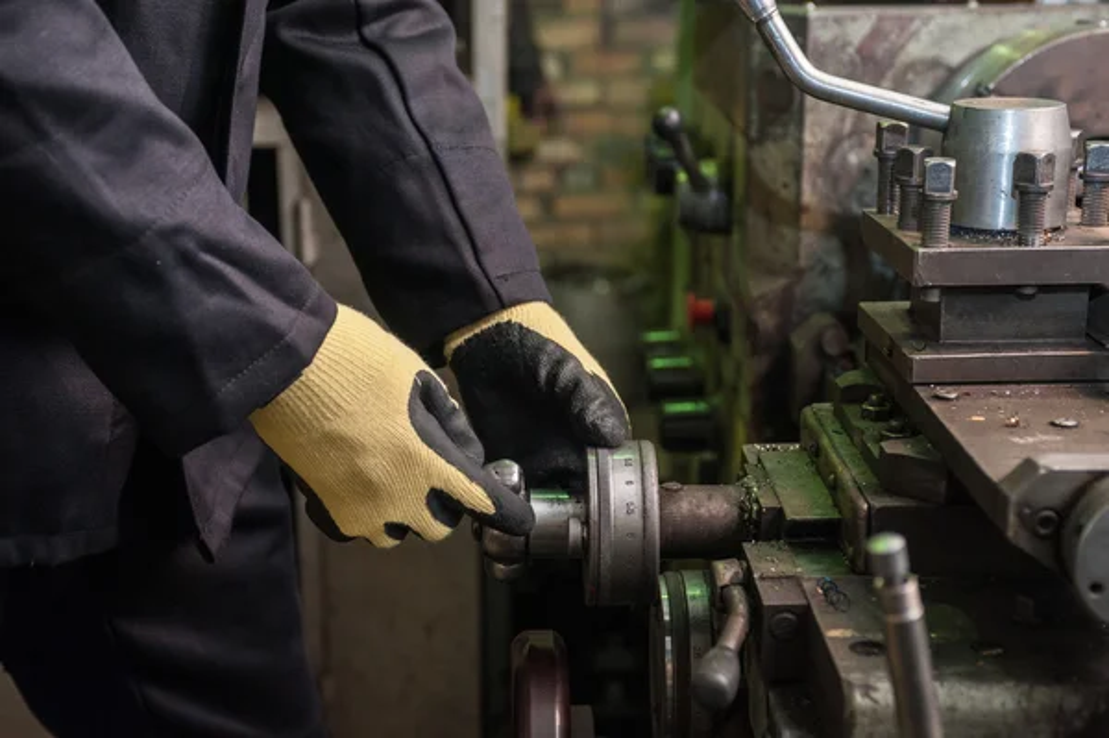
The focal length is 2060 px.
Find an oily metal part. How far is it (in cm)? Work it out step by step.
Position in the image: (621, 526)
Endpoints: (618, 603), (625, 444)
Apparent size = √((625 - 618)² + (603 - 444)²) = 159 px
Physical size ≈ 10.5 cm
Depth = focal length · physical size / apparent size = 2060 · 10.5 / 159 = 136.0 cm
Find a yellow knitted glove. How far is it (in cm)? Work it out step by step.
Position in the image: (383, 442)
Endpoints: (305, 372), (527, 531)
Apparent size = √((527 - 305)² + (531 - 372)²) = 273 px
Physical size ≈ 18.0 cm
Depth = focal length · physical size / apparent size = 2060 · 18.0 / 273 = 135.8 cm
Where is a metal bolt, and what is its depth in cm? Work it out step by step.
Position in the image: (1032, 195)
Endpoints: (1030, 245), (1035, 152)
Apparent size = √((1035 - 1030)² + (245 - 152)²) = 93 px
Physical size ≈ 5.8 cm
Depth = focal length · physical size / apparent size = 2060 · 5.8 / 93 = 128.5 cm
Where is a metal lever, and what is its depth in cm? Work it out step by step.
Position in the image: (727, 644)
Endpoints: (714, 711), (736, 561)
Apparent size = √((736 - 714)² + (711 - 561)²) = 152 px
Physical size ≈ 8.8 cm
Depth = focal length · physical size / apparent size = 2060 · 8.8 / 152 = 119.3 cm
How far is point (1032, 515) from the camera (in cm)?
113.6
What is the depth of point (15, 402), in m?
1.410
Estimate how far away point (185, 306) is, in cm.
126.1
